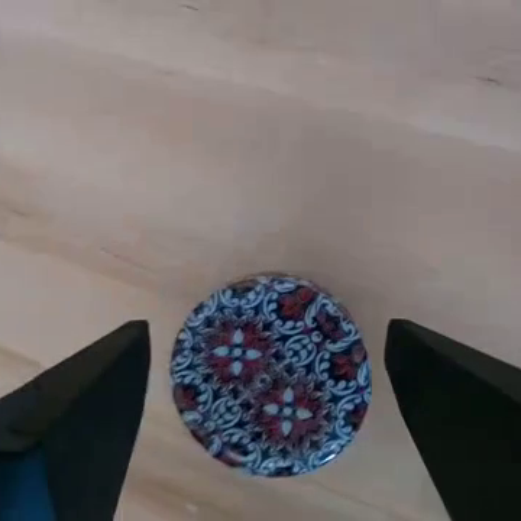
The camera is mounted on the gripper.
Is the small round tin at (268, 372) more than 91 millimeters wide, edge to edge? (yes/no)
No.
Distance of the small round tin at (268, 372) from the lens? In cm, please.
14.2 centimeters.
